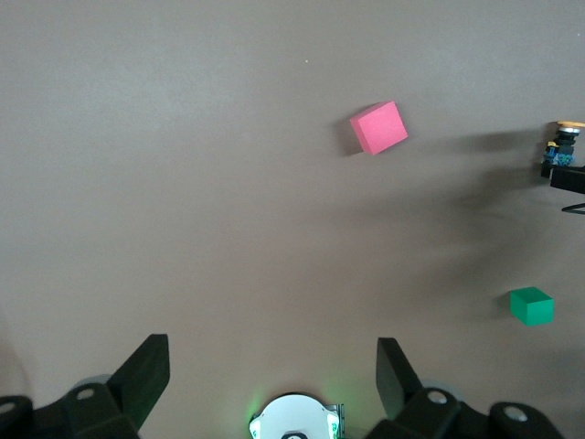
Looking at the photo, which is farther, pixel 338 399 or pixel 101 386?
pixel 338 399

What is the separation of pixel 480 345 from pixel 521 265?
185mm

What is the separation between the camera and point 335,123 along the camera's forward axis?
22.93 inches

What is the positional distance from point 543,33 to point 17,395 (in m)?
1.165

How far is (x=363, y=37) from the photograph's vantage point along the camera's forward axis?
1.789 ft

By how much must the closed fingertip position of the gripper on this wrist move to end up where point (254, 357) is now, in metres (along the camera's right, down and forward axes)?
(-0.072, 0.207, 0.548)

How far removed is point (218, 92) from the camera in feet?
1.840

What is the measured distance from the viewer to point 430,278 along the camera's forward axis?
0.676 meters

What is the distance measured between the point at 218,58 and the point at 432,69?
33.9cm

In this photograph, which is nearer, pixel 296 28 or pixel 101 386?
pixel 101 386

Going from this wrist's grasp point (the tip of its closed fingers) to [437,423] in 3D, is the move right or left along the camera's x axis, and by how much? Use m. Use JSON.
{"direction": "right", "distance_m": 0.048}

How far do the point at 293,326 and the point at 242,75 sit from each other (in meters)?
0.464

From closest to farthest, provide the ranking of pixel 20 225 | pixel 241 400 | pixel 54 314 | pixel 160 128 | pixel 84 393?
pixel 84 393
pixel 160 128
pixel 20 225
pixel 54 314
pixel 241 400

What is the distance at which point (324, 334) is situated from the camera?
70.2 centimetres

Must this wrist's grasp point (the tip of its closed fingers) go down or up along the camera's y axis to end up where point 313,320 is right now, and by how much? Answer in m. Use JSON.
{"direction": "down", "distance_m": 0.128}

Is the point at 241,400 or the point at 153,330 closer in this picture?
the point at 153,330

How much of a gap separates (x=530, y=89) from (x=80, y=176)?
2.504ft

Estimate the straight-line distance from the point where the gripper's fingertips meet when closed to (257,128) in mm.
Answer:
472

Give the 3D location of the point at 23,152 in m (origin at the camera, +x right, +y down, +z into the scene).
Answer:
(-0.446, -0.117, 0.576)

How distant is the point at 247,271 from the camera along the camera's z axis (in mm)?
655

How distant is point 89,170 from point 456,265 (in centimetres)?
67.8

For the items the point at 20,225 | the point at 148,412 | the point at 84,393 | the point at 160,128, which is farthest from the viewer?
the point at 20,225

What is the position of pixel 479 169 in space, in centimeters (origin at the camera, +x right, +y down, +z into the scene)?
(32.2, -9.4, 61.7)

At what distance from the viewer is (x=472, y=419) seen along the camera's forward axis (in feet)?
0.334

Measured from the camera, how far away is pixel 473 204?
63.5 centimetres

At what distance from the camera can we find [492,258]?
0.669 m

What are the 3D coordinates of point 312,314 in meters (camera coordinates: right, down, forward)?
(0.032, 0.176, 0.688)
